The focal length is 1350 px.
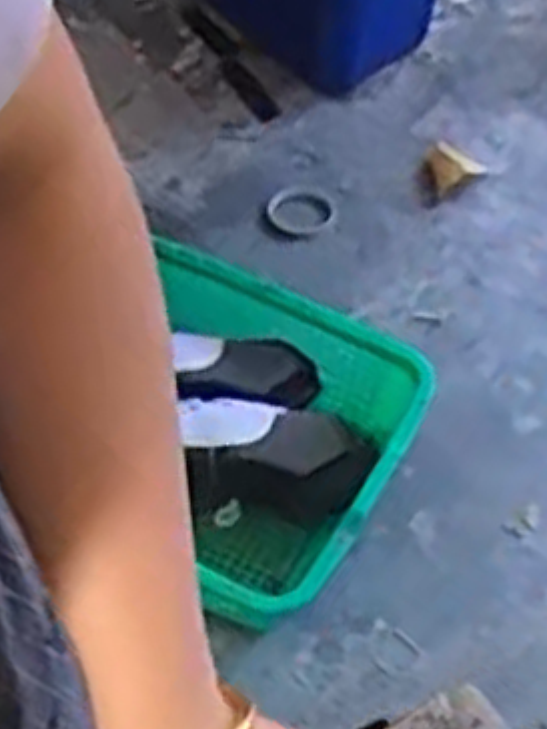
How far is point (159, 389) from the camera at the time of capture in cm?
42.0

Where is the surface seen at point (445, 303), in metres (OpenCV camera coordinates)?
(0.211, -0.074, 1.657)

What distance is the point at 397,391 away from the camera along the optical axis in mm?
1448

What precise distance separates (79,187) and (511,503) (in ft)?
3.839

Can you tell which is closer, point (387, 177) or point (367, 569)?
point (367, 569)

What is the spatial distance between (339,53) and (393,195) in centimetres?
21.8

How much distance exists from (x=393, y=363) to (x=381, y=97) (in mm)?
546

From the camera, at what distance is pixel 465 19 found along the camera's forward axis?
202.2cm

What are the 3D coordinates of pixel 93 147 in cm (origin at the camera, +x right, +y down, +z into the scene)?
(-5.2, -6.3, 39.5)

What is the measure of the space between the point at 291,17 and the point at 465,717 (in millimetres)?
1384

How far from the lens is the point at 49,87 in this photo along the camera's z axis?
0.377 meters

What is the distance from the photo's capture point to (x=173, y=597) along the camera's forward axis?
16.89 inches

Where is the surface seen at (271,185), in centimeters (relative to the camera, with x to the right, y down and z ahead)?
(-0.2, -23.8, 181.1)

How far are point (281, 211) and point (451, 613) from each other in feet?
1.875

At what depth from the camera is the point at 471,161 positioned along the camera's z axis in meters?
1.785

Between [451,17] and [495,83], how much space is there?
0.141m

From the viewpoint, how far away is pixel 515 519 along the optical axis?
58.71 inches

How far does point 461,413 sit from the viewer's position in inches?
62.22

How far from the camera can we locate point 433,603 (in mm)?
1445
